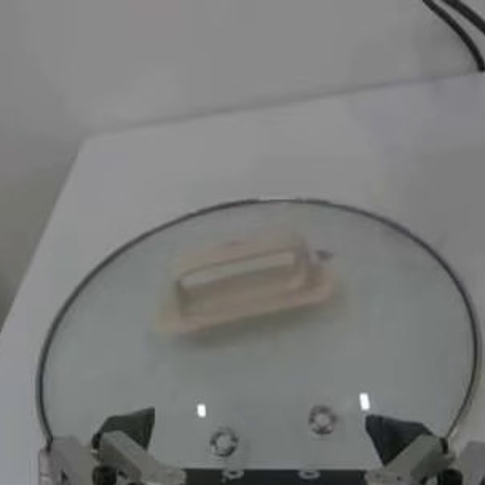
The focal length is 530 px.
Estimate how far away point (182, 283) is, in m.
0.308
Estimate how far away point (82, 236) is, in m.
0.461
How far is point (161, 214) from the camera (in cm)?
46.4
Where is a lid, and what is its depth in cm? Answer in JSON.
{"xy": [275, 321], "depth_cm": 34.2}
